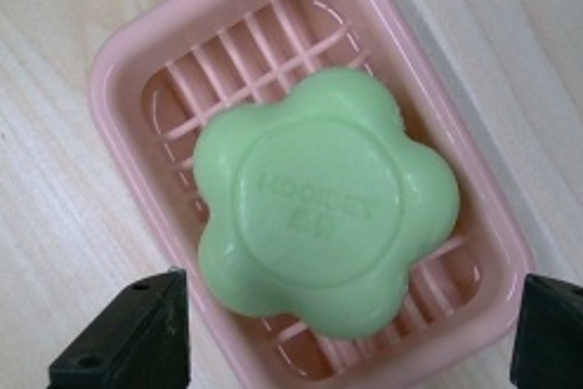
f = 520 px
From the camera's view, relative to the green flower-shaped soap, the pink slatted soap dish at 130,64 is on the left.
The vertical direction in the picture that takes the green flower-shaped soap to the pink slatted soap dish at 130,64 is up.
